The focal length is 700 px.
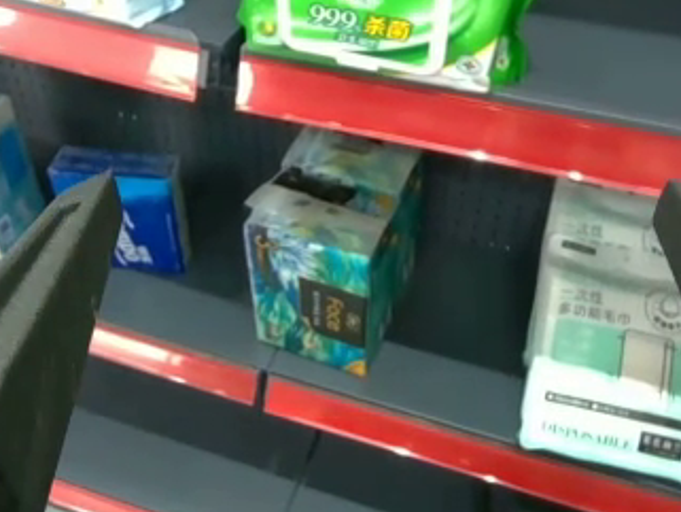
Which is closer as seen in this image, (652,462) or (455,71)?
(455,71)

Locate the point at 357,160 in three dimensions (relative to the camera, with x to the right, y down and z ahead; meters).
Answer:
(0.017, -0.098, 0.721)

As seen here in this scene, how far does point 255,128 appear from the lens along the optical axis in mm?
882

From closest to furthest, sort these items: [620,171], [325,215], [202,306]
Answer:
1. [620,171]
2. [325,215]
3. [202,306]

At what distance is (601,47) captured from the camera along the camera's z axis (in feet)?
1.688

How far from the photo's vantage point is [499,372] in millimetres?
775

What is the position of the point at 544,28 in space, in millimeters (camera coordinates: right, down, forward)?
(157, -175, 535)

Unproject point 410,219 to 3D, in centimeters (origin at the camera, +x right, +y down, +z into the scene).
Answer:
(7.6, -3.9, 76.7)

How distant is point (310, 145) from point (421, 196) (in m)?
0.144

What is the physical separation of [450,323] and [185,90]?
0.443 meters

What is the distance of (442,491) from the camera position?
1.026 meters

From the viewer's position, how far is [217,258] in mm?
870

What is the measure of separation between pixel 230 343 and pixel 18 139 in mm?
346

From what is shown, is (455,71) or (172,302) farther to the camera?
(172,302)

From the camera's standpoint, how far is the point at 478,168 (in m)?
0.838

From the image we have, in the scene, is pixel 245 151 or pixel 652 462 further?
pixel 245 151

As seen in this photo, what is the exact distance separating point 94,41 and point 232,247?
0.402m

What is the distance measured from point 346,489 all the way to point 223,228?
41.9 cm

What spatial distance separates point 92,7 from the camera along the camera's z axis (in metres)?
0.503

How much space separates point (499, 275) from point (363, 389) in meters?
0.244

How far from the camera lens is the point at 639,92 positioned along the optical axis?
0.468 m

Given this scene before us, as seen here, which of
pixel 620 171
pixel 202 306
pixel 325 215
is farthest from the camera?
pixel 202 306

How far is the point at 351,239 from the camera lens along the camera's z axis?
0.646 m
